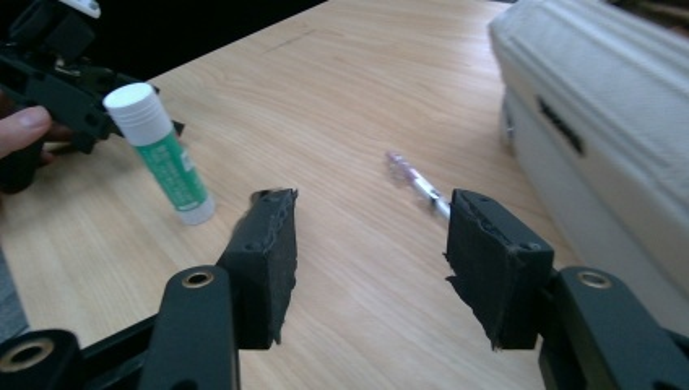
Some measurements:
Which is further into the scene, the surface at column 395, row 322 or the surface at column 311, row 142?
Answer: Between the surface at column 395, row 322 and the surface at column 311, row 142, the greater distance from the camera belongs to the surface at column 311, row 142.
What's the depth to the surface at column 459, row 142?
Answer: Relative to the camera, the surface at column 459, row 142 sits at a depth of 10.9 in.
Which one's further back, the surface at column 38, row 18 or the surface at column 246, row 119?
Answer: In terms of distance to the camera, between the surface at column 38, row 18 and the surface at column 246, row 119 the larger belongs to the surface at column 246, row 119.
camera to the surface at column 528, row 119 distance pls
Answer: Measured from the camera, the surface at column 528, row 119 is 8.4 in away.
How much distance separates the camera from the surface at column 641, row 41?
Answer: From the viewpoint of this photo, the surface at column 641, row 41 is 5.0 in away.
